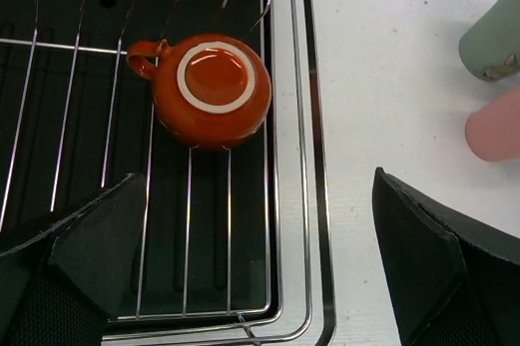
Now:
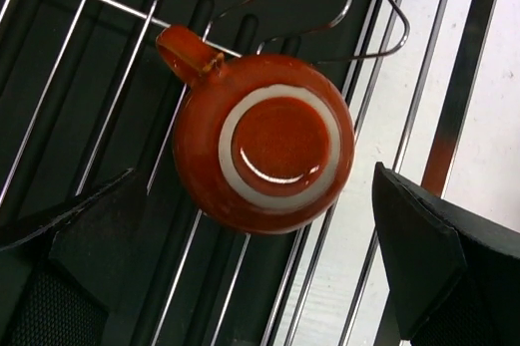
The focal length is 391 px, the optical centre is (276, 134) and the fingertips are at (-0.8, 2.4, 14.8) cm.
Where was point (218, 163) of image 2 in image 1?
[181, 96]
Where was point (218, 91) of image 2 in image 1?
[168, 59]
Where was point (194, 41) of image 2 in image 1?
[147, 44]
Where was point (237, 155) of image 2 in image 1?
[190, 87]
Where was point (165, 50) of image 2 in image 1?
[133, 57]
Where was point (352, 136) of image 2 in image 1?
[265, 71]
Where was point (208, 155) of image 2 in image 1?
[173, 93]
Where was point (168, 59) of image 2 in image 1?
[136, 68]
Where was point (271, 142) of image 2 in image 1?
[210, 75]
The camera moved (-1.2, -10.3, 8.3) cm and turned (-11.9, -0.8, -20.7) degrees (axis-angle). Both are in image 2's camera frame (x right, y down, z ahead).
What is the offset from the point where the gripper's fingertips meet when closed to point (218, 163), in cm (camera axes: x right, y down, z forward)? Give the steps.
Match in image 1: (181, 96)
Lens distortion: small
Corrected for the turn = (181, 96) rotated by (11.9, 0.8, 20.7) degrees = (217, -19)
Parallax in y = -19 - 163 = -182 px
Pixels from centre = -19 - 134 = -153 px
Depth = (focal length * move down - pixels from centre * move ahead) / parallax = (391 * (-10.3) - (-153) * 8.3) / (-182) = (-4027.3 - (-1269.9)) / (-182) = -2757.4 / (-182) = 15.2 cm
Right of the camera = (x - centre x) * depth / focal length = (218 - 276) * 15.2 / 391 = -2.3 cm
Down from the camera = (y - centre y) * depth / focal length = (163 - 134) * 15.2 / 391 = 1.1 cm
Offset = (right, down, depth) - fingertips = (-2.3, 1.1, 15.2) - (-0.8, 2.4, 14.8) = (-1.5, -1.3, 0.4) cm
If I closed now, would that point be between the fingertips? maybe
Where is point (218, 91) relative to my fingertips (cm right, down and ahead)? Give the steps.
Match in image 1: (168, 59)
Lens distortion: small
Corrected for the turn = (168, 59) rotated by (11.9, 0.8, 20.7) degrees = (217, -64)
Parallax in y = -64 - 91 = -155 px
Pixels from centre = -64 - 134 = -198 px
Depth = (focal length * move down - pixels from centre * move ahead) / parallax = (391 * (-10.3) - (-198) * 8.3) / (-155) = (-4027.3 - (-1643.4)) / (-155) = -2383.9 / (-155) = 15.4 cm
Right of the camera = (x - centre x) * depth / focal length = (218 - 276) * 15.4 / 391 = -2.3 cm
Down from the camera = (y - centre y) * depth / focal length = (91 - 134) * 15.4 / 391 = -1.7 cm
Offset = (right, down, depth) - fingertips = (-2.3, -1.7, 15.4) - (-0.8, 2.4, 14.8) = (-1.5, -4.1, 0.6) cm
If I closed now, would that point be between the fingertips? no
